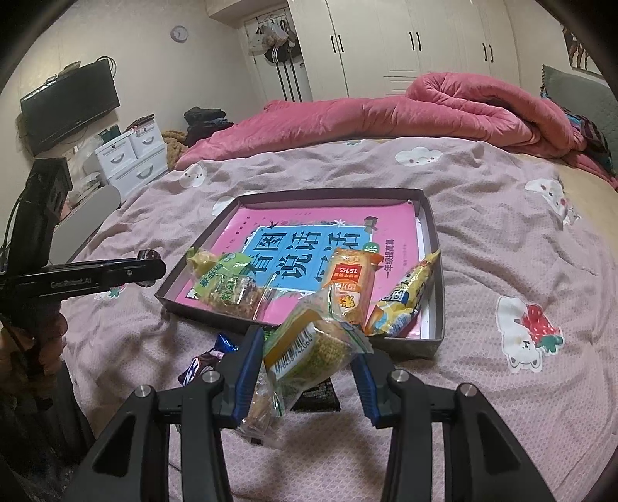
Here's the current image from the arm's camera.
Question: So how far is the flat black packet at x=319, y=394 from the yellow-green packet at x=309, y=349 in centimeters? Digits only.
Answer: 8.2

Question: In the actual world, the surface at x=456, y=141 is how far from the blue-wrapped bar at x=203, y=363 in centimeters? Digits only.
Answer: 56.3

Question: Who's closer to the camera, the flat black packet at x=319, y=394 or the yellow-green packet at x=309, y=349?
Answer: yellow-green packet

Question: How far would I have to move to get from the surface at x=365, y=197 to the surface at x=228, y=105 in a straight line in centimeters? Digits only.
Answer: 292.3

